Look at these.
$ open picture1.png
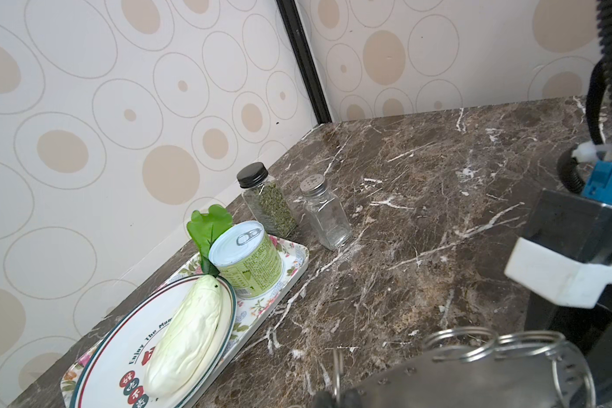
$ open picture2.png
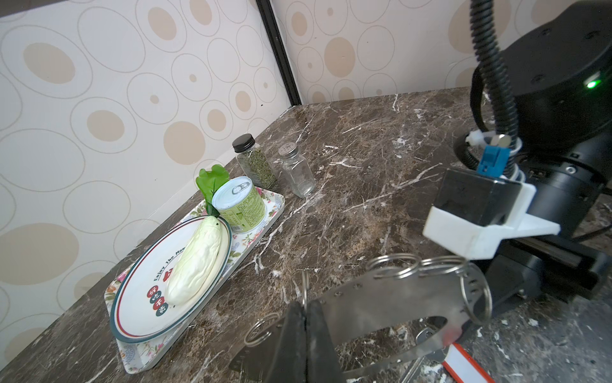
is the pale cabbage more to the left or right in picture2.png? left
